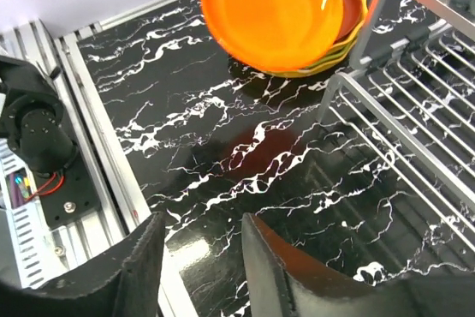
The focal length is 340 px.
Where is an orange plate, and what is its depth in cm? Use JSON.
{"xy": [276, 19], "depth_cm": 34.7}
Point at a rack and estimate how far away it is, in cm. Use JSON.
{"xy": [409, 92], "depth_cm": 46.0}
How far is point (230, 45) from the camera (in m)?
0.334
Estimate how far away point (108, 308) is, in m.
0.063
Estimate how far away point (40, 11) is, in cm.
59.8
